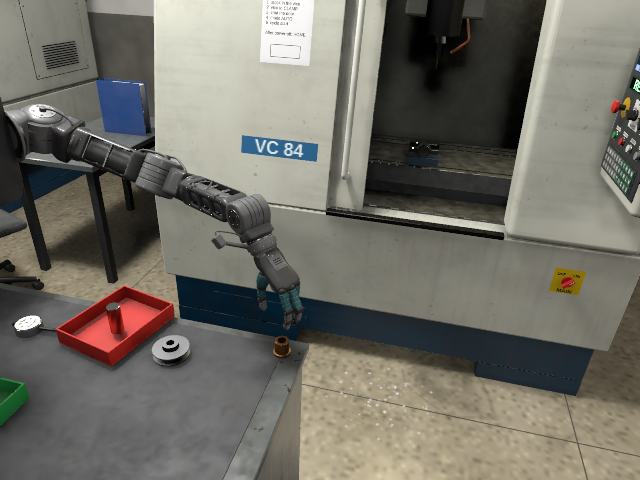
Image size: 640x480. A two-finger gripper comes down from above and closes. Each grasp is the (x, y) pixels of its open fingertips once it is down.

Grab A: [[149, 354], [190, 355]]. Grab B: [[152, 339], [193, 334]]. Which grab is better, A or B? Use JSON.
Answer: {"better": "A", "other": "slips"}

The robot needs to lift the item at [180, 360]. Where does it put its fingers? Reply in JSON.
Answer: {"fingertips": [[150, 355], [192, 347]]}

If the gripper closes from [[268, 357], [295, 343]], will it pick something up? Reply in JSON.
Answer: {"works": true}

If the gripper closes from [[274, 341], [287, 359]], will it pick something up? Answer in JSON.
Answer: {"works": true}

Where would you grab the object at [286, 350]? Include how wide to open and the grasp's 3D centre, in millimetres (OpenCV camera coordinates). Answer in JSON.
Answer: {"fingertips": [[270, 350], [294, 350]], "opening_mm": 54, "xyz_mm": [-85, 248, 1083]}

